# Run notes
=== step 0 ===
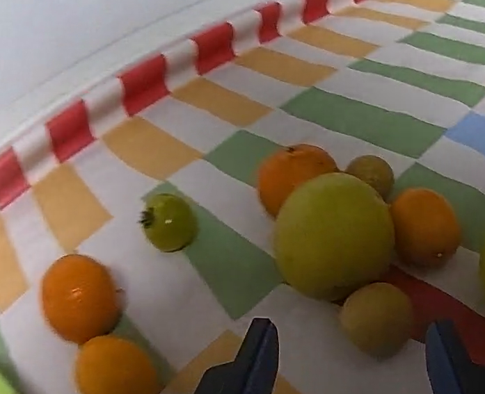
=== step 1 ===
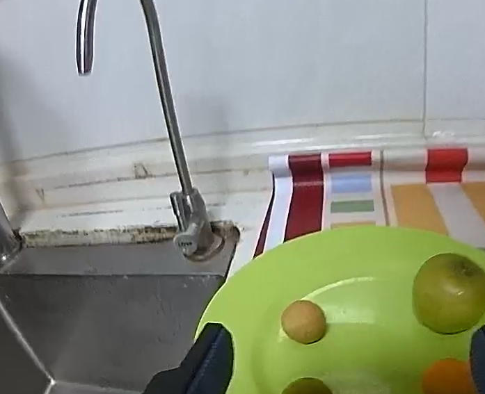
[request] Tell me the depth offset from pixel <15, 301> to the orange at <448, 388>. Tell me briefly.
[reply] Something like -29.0 cm.
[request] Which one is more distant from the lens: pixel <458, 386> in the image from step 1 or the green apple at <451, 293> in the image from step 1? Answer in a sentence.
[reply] The green apple at <451, 293> in the image from step 1 lies farther out.
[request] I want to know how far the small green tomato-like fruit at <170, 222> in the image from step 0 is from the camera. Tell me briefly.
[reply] The depth is 21.2 cm.
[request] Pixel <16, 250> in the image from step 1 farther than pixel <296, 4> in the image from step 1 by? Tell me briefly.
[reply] Estimated 10.8 cm.
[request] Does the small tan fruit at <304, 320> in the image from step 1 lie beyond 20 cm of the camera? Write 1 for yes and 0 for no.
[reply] 1
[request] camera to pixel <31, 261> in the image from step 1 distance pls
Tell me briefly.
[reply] Estimated at 45.1 cm.
